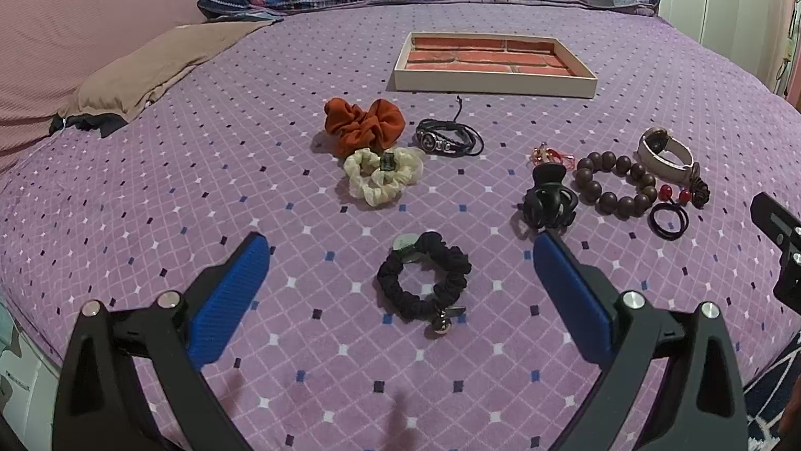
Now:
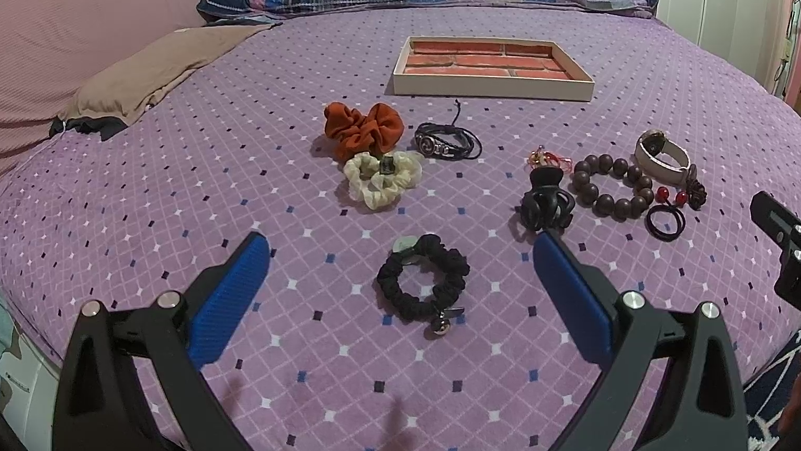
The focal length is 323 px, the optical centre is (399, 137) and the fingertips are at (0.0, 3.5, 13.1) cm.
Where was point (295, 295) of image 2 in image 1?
[294, 294]
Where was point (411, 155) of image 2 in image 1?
[412, 152]
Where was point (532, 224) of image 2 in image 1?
[535, 222]
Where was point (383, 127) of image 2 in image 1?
[384, 123]
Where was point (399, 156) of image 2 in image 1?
[400, 152]
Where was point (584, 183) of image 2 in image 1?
[587, 180]
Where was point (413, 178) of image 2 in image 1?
[414, 175]
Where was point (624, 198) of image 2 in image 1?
[628, 196]
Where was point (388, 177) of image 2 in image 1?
[388, 174]
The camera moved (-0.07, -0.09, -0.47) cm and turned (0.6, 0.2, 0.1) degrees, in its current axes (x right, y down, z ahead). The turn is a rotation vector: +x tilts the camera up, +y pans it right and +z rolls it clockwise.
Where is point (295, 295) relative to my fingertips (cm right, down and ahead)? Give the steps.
In image 1: (294, 294)
Lens distortion: too large to triangulate
Estimated depth ≈ 22.0 cm
Right of the camera ≈ -8.0 cm
Down from the camera ≈ 12.3 cm
Offset = (right, down, depth) - fingertips = (-8.0, 12.3, 22.0) - (0.0, 3.5, 13.1) = (-8.0, 8.8, 8.9) cm
Between the fingers? no
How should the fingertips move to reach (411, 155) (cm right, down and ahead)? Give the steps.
In image 1: (412, 152)
Lens distortion: small
Without the rotation = (412, 152) rotated by (-0.6, -0.2, -0.1) degrees = (411, 155)
Disparity in x = 411 - 411 = 0 px, too small to triangulate
Estimated depth ≈ 32.7 cm
Right of the camera = (x - centre x) · depth / focal length = (411 - 399) · 32.7 / 323 = 1.2 cm
Down from the camera = (y - centre y) · depth / focal length = (155 - 137) · 32.7 / 323 = 1.8 cm
Offset = (right, down, depth) - fingertips = (1.2, 1.8, 32.7) - (0.0, 3.5, 13.1) = (1.2, -1.7, 19.6) cm
Between the fingers? no
